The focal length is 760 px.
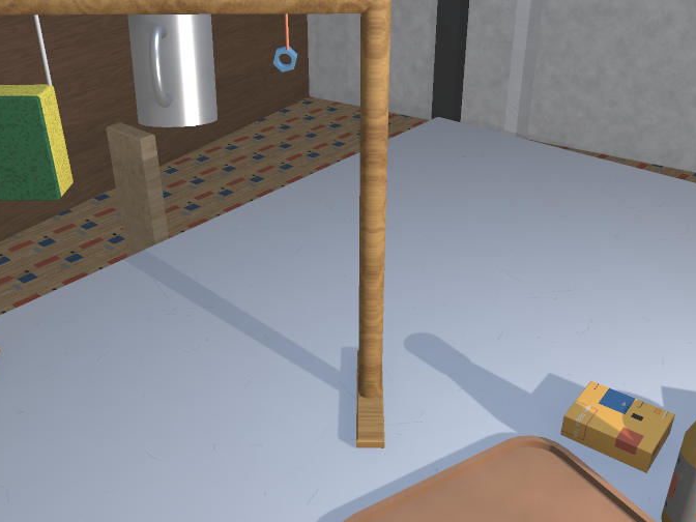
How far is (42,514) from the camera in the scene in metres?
0.73

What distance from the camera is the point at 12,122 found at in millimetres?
676

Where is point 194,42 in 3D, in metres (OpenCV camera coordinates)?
(-0.138, -0.195, 0.682)

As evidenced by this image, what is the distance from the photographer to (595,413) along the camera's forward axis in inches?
32.00

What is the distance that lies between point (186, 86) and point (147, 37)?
0.174 ft

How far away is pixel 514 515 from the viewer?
2.383ft

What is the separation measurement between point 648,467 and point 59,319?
0.74 metres

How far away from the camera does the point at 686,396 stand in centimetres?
88.1

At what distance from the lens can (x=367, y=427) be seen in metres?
0.82

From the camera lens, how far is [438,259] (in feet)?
3.79

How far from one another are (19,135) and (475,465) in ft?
1.77

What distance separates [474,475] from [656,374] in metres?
0.29

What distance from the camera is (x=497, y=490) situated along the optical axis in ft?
2.47

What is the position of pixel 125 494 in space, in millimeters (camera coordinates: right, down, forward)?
(-219, 231, 752)

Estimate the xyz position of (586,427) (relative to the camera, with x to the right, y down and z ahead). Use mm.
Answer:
(248, 173, 799)

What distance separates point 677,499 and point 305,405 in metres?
0.39

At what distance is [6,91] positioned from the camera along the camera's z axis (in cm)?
68.0
